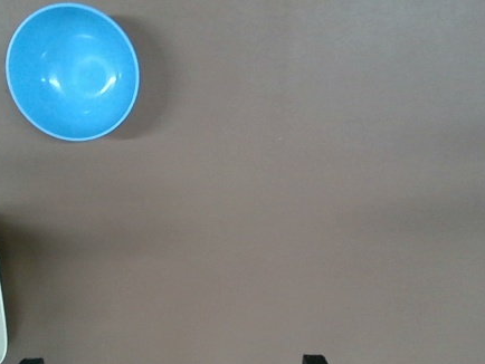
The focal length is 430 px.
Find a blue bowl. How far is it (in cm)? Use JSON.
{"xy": [72, 61], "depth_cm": 48.4}
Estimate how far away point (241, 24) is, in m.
0.48
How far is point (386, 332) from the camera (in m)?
0.59
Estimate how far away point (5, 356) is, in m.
0.60
